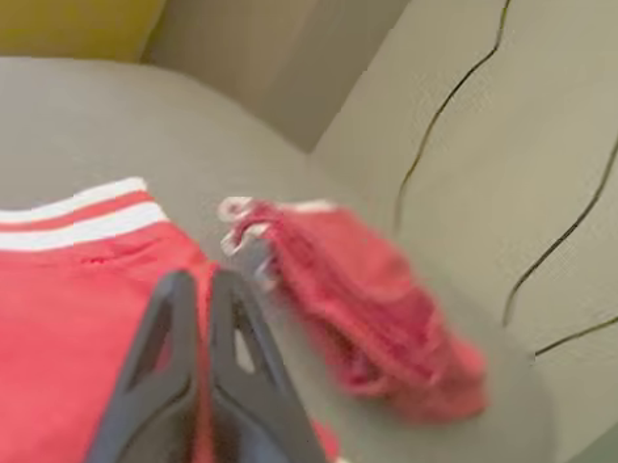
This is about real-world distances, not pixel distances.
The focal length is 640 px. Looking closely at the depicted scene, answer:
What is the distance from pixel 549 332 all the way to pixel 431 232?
0.658 feet

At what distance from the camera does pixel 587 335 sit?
89.4 centimetres

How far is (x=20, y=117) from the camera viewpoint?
1.269ft

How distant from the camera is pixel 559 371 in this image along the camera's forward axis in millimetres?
911

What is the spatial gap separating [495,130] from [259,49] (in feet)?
1.132

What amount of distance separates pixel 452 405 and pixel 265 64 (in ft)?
1.544

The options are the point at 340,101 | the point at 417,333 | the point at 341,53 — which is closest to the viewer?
the point at 417,333

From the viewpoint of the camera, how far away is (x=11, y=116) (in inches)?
14.97

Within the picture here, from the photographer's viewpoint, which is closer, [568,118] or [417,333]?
[417,333]

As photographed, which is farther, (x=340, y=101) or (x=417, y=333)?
(x=340, y=101)

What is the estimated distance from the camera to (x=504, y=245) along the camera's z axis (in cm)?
91.4

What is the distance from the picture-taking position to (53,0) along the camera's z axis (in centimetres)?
59.9

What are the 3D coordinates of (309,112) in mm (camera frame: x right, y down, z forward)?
(-1, -161, 881)

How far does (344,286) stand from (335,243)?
0.084 ft

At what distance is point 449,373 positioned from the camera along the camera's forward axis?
358mm

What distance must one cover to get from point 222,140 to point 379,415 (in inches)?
10.70

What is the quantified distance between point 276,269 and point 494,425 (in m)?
0.177

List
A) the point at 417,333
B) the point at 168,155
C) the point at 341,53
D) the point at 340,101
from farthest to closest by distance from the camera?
the point at 340,101 > the point at 341,53 > the point at 168,155 > the point at 417,333

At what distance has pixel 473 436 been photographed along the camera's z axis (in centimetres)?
40.0

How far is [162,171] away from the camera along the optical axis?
42.1 cm

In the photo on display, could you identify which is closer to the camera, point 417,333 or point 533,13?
point 417,333

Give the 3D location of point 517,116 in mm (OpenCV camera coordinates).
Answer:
(262, -148, 874)

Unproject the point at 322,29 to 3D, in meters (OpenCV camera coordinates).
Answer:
(0.014, -0.230, 0.745)
